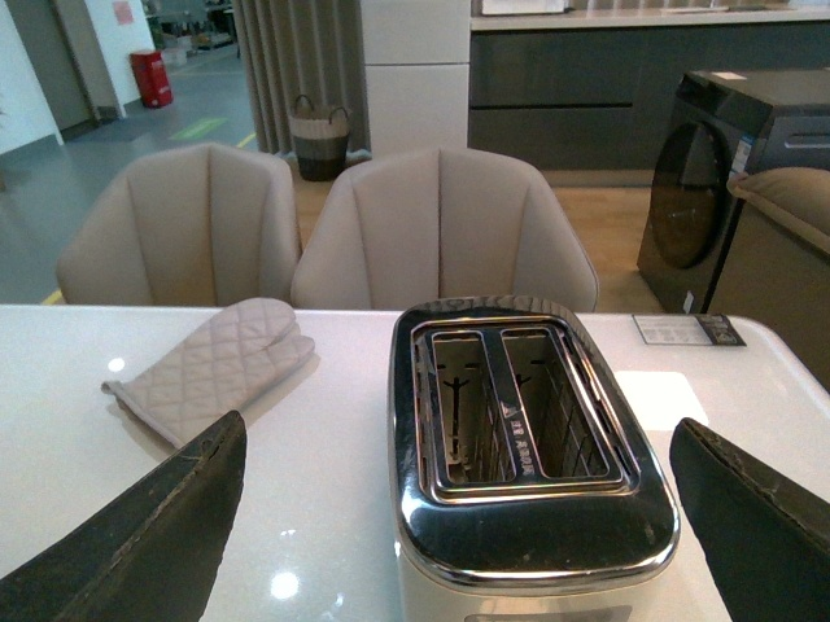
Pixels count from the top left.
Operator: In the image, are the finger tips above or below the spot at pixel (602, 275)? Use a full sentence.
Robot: The finger tips appear below the spot at pixel (602, 275) in the image.
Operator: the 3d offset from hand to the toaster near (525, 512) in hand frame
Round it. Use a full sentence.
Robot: The end effector reaches the toaster with its fingertips after moving 2 inches to the right, 6 inches down and 4 inches forward.
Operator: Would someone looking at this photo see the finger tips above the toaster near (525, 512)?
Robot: Yes.
